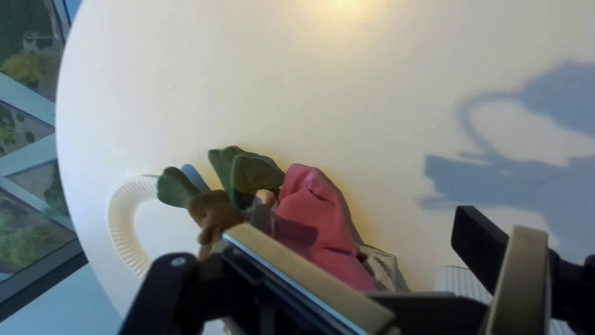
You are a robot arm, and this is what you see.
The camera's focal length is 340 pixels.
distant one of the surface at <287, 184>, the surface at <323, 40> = surface at <287, 184>
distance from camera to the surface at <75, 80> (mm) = 494
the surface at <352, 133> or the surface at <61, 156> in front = surface at <352, 133>
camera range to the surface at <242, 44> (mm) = 378
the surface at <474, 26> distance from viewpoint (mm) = 293
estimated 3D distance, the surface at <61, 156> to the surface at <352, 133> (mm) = 501
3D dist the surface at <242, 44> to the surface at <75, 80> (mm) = 286
